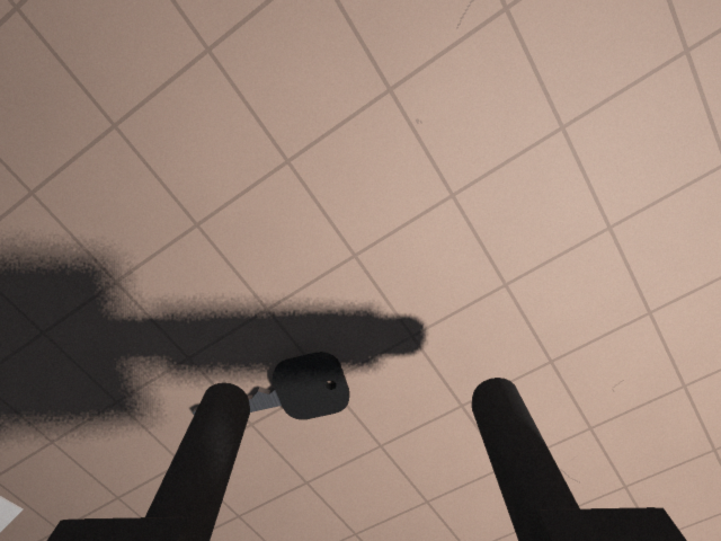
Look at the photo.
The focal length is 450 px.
* **camera-to-pixel (27, 460) distance:** 18.5 cm
* **est. distance the key at pixel (304, 388) to pixel (313, 441):** 2.8 cm
* **spatial distance pixel (27, 460) to pixel (354, 405):** 13.6 cm
* **distance from camera to pixel (354, 405):** 17.2 cm
